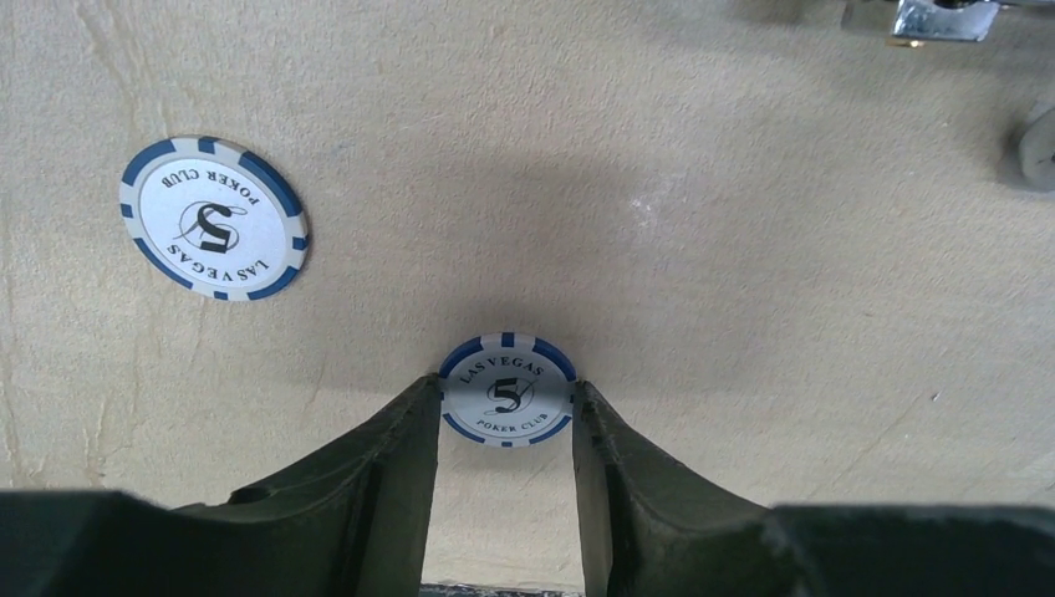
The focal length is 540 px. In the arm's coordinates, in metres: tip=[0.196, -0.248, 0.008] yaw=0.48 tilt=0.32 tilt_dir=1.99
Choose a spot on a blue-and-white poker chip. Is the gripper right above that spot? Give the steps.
Blue-and-white poker chip: at (210, 205)
Where the gripper would land: (506, 390)
Error right in the picture ≈ -0.064 m
Error up in the picture ≈ 0.054 m
Picture right, in the arm's axes = (cos(yaw), sin(yaw)) = (cos(0.48), sin(0.48)) = (0.887, 0.462)
Picture up, in the arm's axes = (-sin(yaw), cos(yaw)) = (-0.462, 0.887)
Move = error right * picture right + error up * picture up = -0.064 * (0.887, 0.462) + 0.054 * (-0.462, 0.887) = (-0.082, 0.018) m
Goal = tip + move = (0.196, -0.248) + (-0.082, 0.018) = (0.114, -0.230) m
Length of the move = sqrt((-0.082)^2 + 0.018^2) = 0.084 m
Lined up (within 0.02 m)? 0.084 >= 0.02, so no
